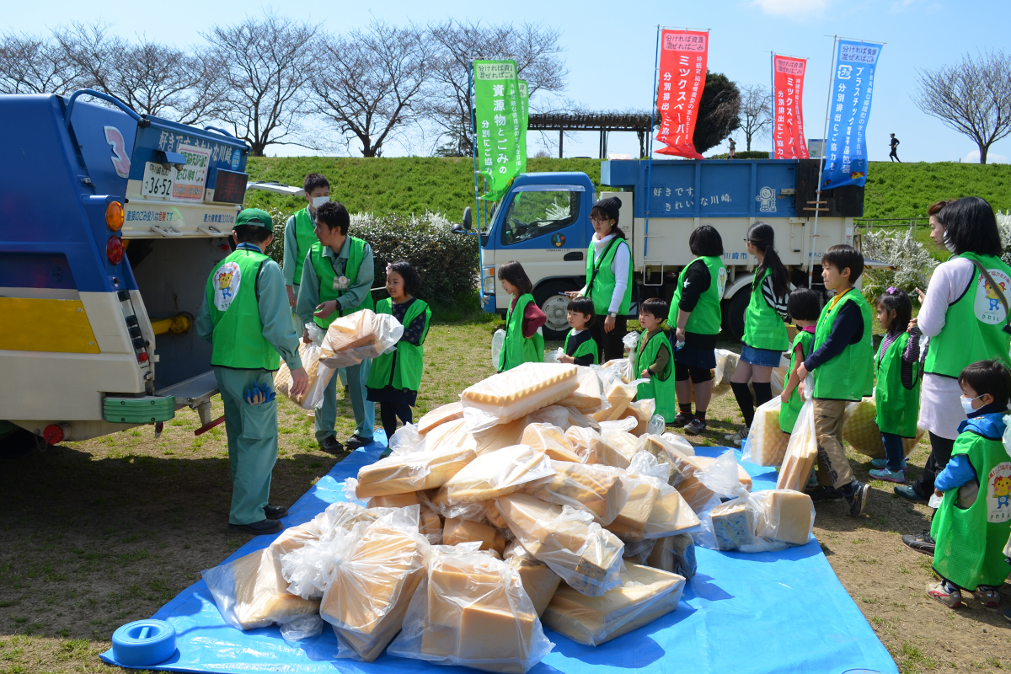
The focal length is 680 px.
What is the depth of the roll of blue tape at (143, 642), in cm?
267.0
